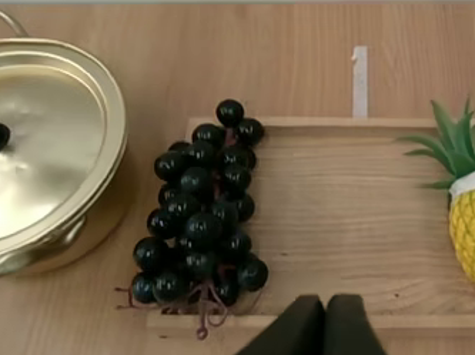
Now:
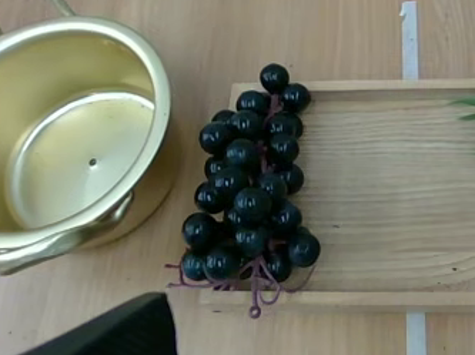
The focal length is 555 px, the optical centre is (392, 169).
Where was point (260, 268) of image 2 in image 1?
[208, 291]
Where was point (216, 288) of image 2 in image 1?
[164, 311]
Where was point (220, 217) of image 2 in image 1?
[172, 243]
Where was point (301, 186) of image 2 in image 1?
[252, 214]
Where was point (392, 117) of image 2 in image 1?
[342, 152]
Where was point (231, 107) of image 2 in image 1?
[187, 139]
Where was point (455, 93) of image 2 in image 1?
[401, 131]
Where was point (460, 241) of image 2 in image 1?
[402, 269]
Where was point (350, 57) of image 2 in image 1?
[303, 96]
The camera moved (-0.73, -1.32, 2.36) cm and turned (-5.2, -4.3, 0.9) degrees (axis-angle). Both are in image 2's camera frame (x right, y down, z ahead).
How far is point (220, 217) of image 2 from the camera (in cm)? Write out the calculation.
Same point in image 1: (172, 243)
Lens distortion: small
Corrected for the turn = (172, 243) rotated by (5.2, 4.3, -0.9) degrees = (221, 194)
Shift in y = 194 - 217 = -23 px
Pixels from centre = 194 - 169 = 25 px
Depth = (focal length · move down - pixels from centre · move ahead) / shift = (555 · (-1.32) - 25 · 2.36) / (-23) = (-732.6 - 59) / (-23) = -791.6 / (-23) = 34.4 cm
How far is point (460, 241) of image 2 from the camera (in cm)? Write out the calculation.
Same point in image 1: (402, 269)
Lens distortion: small
Corrected for the turn = (402, 269) rotated by (5.2, 4.3, -0.9) degrees = (445, 217)
Shift in y = 217 - 241 = -24 px
Pixels from centre = 217 - 169 = 48 px
Depth = (focal length · move down - pixels from centre · move ahead) / shift = (555 · (-1.32) - 48 · 2.36) / (-24) = (-732.6 - 113.28) / (-24) = -845.88 / (-24) = 35.2 cm
